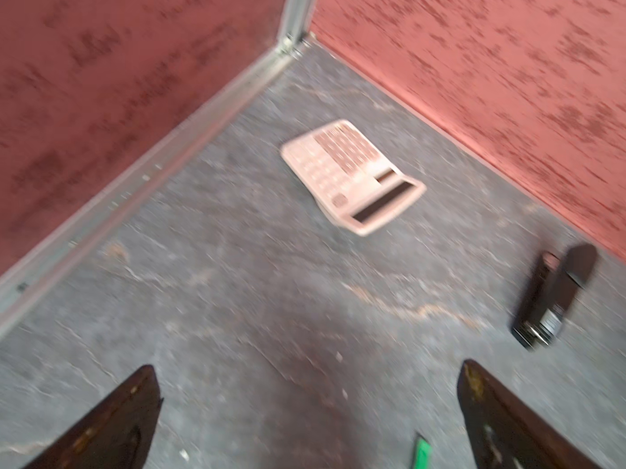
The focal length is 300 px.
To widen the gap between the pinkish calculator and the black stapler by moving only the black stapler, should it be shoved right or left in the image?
right
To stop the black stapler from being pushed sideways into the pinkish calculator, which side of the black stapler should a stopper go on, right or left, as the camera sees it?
left
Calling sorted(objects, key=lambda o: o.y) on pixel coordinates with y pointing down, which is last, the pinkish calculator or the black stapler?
the black stapler
